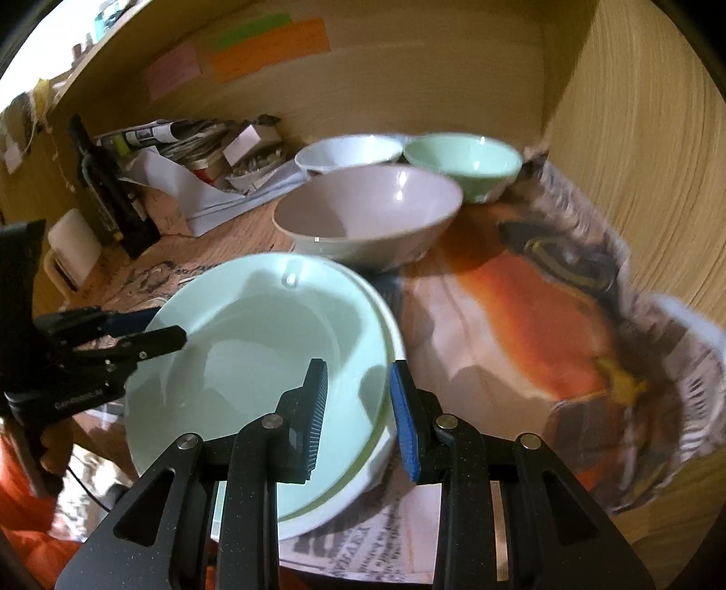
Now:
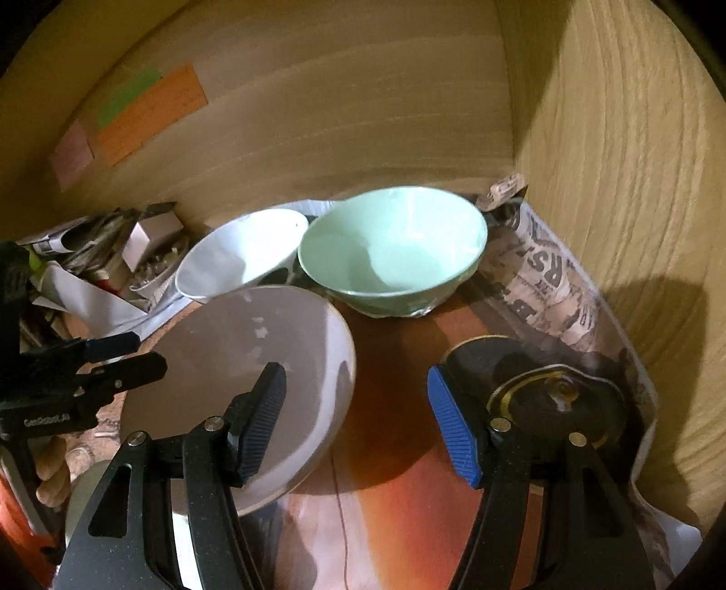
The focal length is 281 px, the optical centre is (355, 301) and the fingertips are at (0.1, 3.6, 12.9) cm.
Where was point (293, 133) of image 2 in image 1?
[392, 85]
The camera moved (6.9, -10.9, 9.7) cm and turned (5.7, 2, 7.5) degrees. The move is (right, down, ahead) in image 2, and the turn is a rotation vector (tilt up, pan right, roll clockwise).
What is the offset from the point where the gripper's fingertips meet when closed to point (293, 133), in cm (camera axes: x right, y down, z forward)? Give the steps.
In image 1: (392, 85)
Lens distortion: too large to triangulate
Depth ≈ 25.2 cm
Right of the camera ≈ -6.5 cm
Down from the camera ≈ -17.7 cm
Offset = (right, down, depth) − fingertips = (-6.5, -17.7, 25.2) − (0.1, 3.6, 12.9) = (-6.6, -21.3, 12.3) cm
Between the fingers? no
